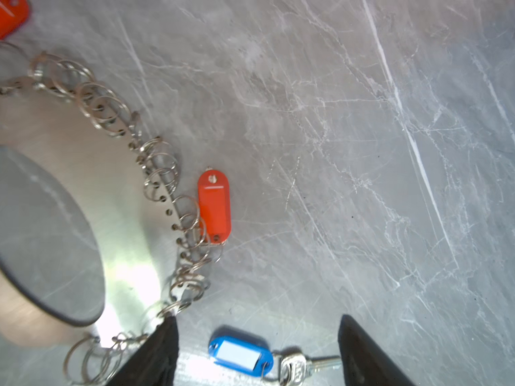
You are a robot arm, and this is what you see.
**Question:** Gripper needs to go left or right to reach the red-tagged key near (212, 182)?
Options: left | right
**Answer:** left

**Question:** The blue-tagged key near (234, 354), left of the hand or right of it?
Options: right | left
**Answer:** left

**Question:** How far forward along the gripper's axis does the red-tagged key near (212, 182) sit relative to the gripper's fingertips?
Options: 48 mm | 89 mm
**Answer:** 89 mm

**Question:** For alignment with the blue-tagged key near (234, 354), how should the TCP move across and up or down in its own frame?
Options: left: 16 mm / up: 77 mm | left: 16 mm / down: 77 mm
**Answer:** left: 16 mm / down: 77 mm

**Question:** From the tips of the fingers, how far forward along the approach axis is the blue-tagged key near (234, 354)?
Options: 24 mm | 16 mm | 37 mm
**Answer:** 37 mm

